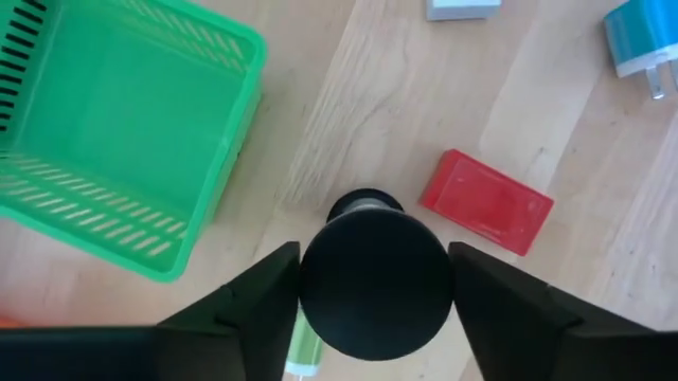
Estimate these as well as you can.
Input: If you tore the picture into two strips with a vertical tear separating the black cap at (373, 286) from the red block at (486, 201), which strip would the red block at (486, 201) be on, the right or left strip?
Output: right
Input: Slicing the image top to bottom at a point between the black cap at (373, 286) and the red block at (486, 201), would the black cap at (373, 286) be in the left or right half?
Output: left
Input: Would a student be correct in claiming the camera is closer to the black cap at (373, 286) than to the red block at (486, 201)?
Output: yes
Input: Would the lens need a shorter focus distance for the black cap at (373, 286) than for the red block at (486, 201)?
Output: yes
